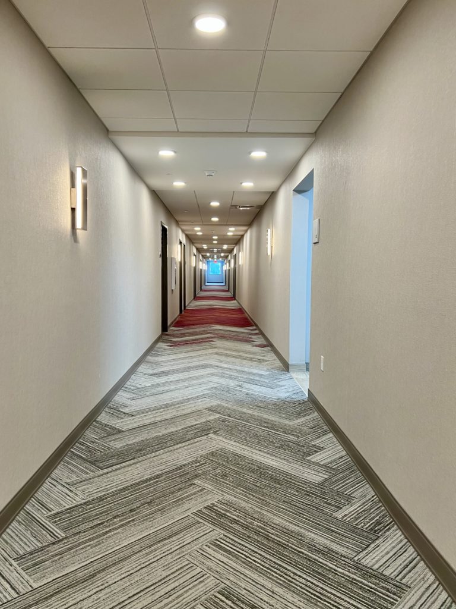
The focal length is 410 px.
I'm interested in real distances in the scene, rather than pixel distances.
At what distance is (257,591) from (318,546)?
39 cm

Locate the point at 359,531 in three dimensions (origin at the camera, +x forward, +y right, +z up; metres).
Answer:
(1.91, 0.61, -1.05)

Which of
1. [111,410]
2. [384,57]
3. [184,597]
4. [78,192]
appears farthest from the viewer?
[111,410]

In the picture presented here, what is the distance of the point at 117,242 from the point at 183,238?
8.09 metres

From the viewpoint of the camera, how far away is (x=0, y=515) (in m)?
1.84

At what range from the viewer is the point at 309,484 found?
91.7 inches

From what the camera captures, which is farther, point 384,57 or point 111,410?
point 111,410

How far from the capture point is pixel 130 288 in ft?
15.5

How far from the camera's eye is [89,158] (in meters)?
3.18

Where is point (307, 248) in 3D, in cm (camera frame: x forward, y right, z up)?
(488, 94, 67)

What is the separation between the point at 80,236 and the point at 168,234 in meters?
5.25

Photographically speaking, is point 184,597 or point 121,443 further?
point 121,443

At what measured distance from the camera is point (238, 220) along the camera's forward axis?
9.71 meters

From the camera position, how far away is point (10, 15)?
1917mm

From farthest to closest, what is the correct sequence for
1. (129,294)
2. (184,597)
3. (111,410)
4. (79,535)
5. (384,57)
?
(129,294)
(111,410)
(384,57)
(79,535)
(184,597)

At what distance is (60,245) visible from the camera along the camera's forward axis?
101 inches

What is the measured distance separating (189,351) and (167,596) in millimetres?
4727

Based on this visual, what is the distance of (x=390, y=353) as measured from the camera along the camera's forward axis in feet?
6.81

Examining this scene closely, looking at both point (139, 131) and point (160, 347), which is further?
point (160, 347)

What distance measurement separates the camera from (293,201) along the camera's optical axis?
16.1 ft

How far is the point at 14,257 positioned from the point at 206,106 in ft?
6.31

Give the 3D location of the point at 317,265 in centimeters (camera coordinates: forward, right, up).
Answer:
(369, 80, 35)

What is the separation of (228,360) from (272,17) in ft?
13.8
